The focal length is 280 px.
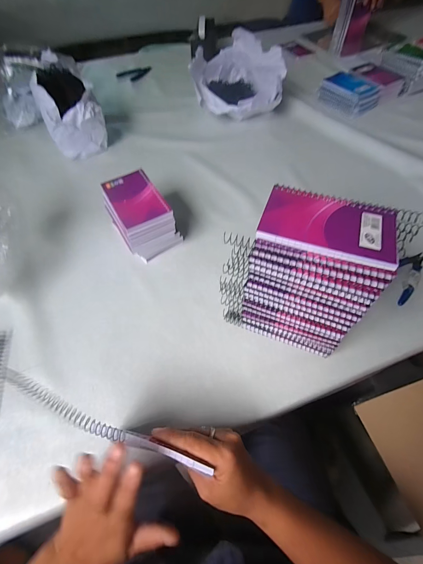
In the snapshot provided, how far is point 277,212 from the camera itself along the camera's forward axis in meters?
0.296

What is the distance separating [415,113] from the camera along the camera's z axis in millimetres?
776

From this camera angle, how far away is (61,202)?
610 millimetres

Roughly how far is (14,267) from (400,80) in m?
1.061

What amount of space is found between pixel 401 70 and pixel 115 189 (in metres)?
0.876

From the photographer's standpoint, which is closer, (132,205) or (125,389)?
(125,389)

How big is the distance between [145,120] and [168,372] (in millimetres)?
730

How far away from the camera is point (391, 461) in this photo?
1.523 feet

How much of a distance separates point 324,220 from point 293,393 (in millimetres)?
228

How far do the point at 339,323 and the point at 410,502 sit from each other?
14.17 inches

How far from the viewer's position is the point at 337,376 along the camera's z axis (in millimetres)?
392

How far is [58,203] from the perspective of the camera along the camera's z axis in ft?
1.990

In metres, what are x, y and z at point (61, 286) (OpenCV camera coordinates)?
(-0.251, 0.008, 0.475)

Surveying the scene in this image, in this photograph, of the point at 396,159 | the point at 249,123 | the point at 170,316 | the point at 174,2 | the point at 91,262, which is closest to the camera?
the point at 170,316

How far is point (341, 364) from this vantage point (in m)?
0.400

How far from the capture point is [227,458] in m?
0.275

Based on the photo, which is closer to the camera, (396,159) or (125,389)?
(125,389)

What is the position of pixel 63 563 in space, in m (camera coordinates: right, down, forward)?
(-0.138, 0.263, 0.266)

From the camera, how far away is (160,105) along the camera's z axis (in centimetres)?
83.7

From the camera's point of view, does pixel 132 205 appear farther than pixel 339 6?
No

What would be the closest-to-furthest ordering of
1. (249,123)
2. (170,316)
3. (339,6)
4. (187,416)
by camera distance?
(187,416)
(170,316)
(249,123)
(339,6)

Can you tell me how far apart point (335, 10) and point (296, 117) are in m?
0.696

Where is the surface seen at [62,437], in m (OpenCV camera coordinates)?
(-0.186, 0.193, 0.355)
